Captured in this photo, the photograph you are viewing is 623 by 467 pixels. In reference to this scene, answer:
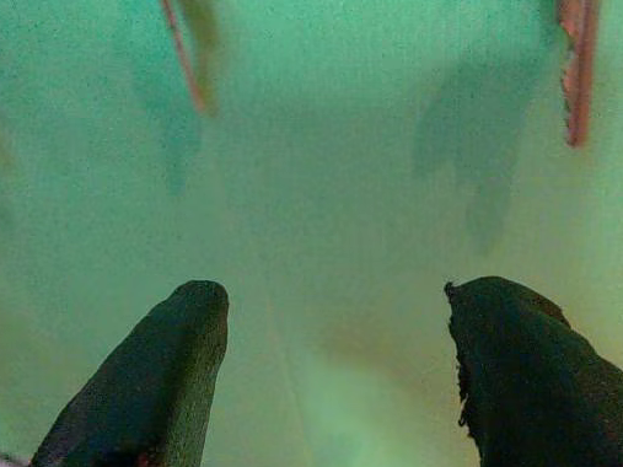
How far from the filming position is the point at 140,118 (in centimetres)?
13.2

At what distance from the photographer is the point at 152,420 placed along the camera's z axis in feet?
0.20

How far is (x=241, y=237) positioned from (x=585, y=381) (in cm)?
10.2

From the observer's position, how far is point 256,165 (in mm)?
132

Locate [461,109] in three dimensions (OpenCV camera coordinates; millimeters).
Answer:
(33, -27, 111)

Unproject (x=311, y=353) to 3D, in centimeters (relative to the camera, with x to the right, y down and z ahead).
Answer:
(0.0, 4.1, 16.9)

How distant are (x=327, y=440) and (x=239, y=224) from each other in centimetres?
10.3

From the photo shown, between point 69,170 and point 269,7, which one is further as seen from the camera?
point 69,170

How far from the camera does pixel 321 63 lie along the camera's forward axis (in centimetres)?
11.4

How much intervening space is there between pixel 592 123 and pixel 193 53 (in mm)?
90

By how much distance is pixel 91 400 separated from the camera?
6.4cm

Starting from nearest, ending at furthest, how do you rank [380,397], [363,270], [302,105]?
1. [302,105]
2. [363,270]
3. [380,397]

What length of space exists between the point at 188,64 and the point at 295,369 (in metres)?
0.11

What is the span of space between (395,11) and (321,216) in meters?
0.06

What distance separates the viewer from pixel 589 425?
0.06m

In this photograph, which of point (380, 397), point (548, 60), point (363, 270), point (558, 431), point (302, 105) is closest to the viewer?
point (558, 431)

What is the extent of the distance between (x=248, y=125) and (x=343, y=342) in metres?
0.08

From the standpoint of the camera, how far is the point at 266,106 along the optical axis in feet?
0.40

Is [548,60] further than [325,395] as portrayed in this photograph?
No

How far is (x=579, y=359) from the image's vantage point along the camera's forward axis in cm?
6.9

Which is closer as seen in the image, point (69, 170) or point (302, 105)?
point (302, 105)

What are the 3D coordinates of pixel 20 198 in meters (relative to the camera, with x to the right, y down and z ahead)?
(-0.094, -0.011, 0.159)

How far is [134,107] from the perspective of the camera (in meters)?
0.13
